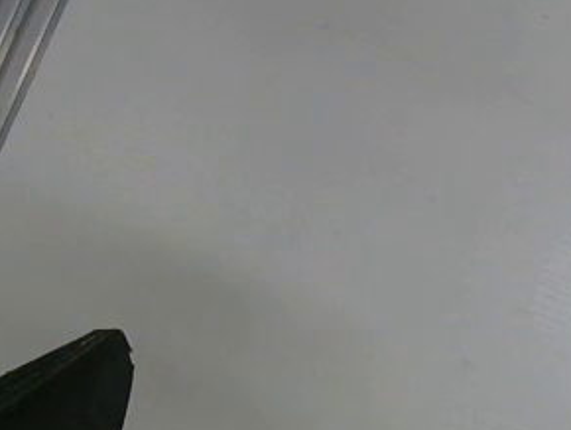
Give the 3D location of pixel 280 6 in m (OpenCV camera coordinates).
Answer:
(-0.001, -0.101, 0.385)

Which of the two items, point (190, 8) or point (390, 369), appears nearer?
point (390, 369)

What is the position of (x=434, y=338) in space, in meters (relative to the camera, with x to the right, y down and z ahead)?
(0.069, 0.057, 0.352)

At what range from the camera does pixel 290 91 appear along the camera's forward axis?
14.93 inches

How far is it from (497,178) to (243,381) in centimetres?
15.4

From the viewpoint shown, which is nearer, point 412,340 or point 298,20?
point 412,340

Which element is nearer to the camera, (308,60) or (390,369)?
(390,369)

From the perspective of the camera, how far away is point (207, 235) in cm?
37.8

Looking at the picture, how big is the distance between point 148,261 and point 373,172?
0.382ft

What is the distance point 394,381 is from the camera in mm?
353

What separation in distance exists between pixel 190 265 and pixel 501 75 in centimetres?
17.4

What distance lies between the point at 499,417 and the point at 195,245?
0.165m

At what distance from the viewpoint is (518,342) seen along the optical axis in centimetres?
34.5

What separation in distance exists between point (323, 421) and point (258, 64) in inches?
6.85

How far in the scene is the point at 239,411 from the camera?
0.365 m

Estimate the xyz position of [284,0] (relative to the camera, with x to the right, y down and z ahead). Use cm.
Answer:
(0.0, -10.4, 38.5)

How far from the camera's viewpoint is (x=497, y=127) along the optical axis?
1.177 ft

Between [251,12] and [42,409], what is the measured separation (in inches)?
11.76

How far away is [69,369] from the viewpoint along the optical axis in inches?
5.04

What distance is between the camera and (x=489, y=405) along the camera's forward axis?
344mm

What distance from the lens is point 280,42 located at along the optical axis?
0.383 meters
